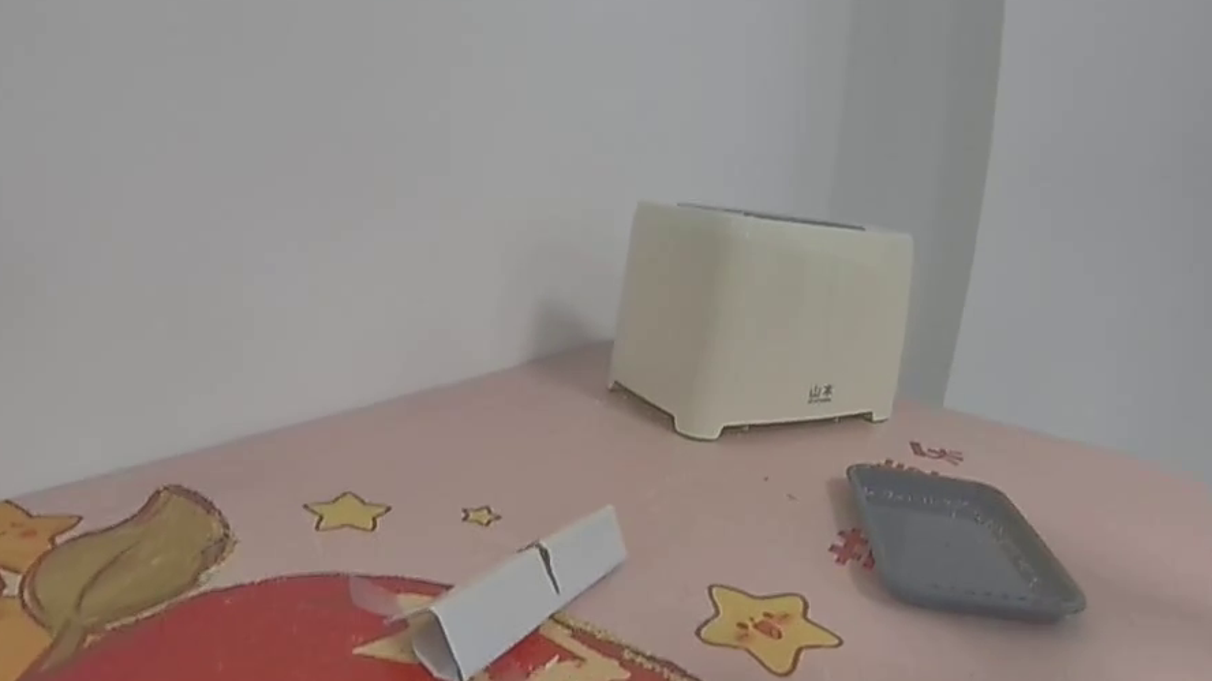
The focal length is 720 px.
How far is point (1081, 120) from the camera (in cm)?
102.5
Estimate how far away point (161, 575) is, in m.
0.268
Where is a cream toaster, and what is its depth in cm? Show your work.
Pixel: (756, 317)
Edge pixels: (748, 427), (775, 218)
Size in pixels = sqrt((775 - 748)^2 + (427 - 218)^2) = 211 px
True size: about 15.1 cm
Depth = focal length * true size / size in pixels = 720 * 15.1 / 211 = 51.5 cm
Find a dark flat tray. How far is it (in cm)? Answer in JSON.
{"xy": [961, 580], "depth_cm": 31.5}
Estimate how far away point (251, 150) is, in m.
0.383
